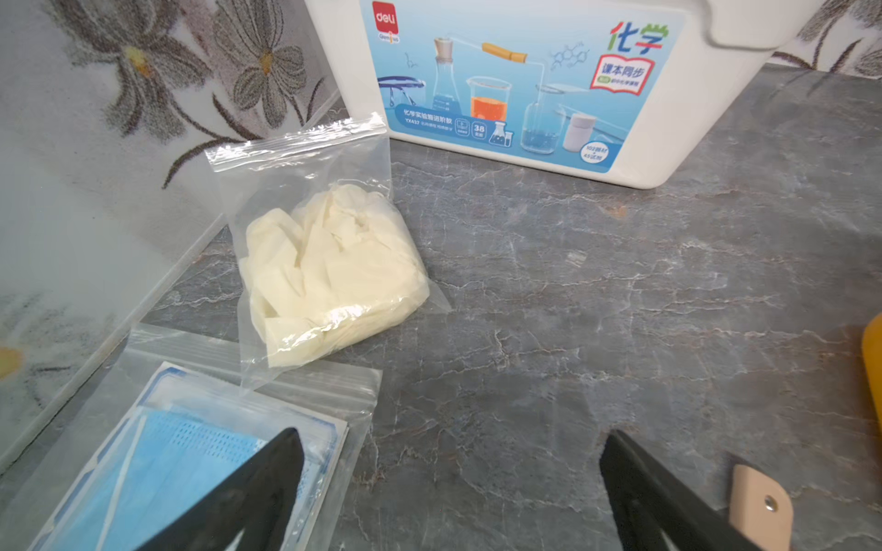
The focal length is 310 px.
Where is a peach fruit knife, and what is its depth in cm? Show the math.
Pixel: (759, 506)
Endpoints: (729, 505), (793, 511)
Span in pixels = sqrt((793 - 729)**2 + (511 - 505)**2) = 64 px
Physical span ~ 2.8 cm
Depth = focal length * physical span / span in pixels = 310 * 2.8 / 64 = 13.6 cm
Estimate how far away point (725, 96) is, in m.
0.171
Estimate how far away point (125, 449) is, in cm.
15.9
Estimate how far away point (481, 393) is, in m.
0.173
